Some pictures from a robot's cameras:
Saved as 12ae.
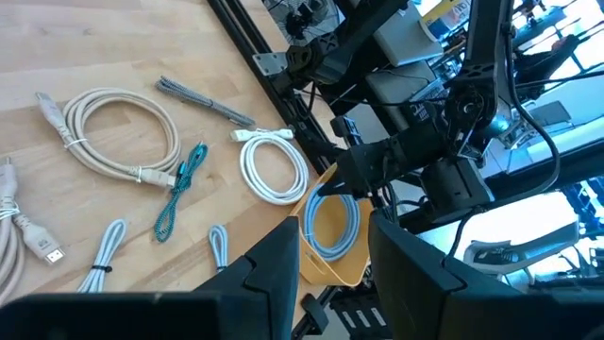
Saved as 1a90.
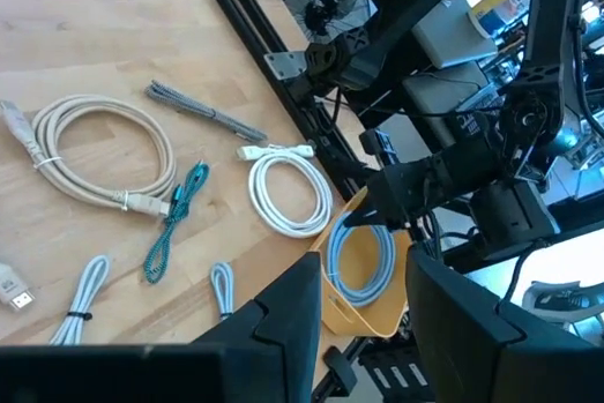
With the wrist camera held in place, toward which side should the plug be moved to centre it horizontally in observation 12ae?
right
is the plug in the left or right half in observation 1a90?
left
